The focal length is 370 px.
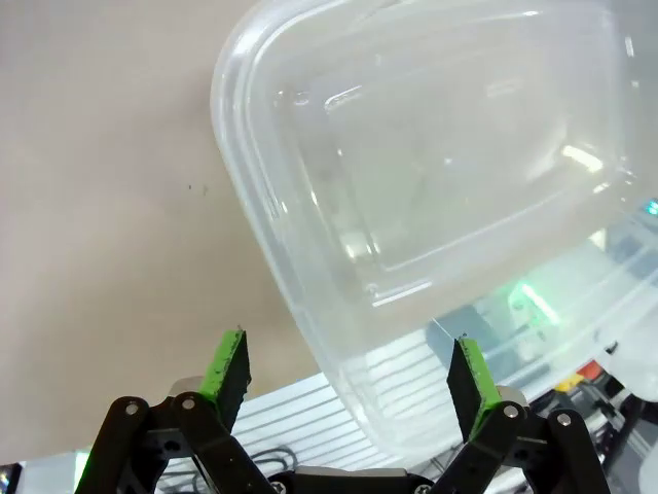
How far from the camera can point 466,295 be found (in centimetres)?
27.3

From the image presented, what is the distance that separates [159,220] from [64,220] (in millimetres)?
60

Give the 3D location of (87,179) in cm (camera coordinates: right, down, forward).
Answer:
(-13.2, -4.0, 17.2)

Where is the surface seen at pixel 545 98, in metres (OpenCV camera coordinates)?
(0.153, -0.109, 0.217)

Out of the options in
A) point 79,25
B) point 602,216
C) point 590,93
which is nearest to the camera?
point 79,25

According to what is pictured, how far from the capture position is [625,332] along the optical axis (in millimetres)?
297

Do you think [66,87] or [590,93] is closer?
[66,87]

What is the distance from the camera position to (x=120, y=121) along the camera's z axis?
165 millimetres

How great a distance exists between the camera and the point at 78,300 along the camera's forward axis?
198mm

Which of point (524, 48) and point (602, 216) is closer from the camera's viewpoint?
point (524, 48)

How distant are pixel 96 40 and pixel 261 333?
0.670 ft

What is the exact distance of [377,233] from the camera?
0.229 metres

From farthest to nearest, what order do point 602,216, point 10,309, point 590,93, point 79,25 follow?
point 602,216, point 590,93, point 10,309, point 79,25

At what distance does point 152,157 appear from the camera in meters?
0.177

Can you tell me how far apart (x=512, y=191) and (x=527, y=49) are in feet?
0.335

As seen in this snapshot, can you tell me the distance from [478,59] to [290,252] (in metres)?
0.167

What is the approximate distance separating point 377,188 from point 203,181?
100mm

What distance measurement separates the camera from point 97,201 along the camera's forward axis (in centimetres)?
17.8

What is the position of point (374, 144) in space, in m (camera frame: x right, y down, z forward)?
(0.026, -0.061, 0.204)

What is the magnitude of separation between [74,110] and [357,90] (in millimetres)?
154

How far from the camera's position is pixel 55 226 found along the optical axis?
0.577 feet

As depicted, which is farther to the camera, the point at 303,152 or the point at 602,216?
the point at 602,216

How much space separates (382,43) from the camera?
0.180 m
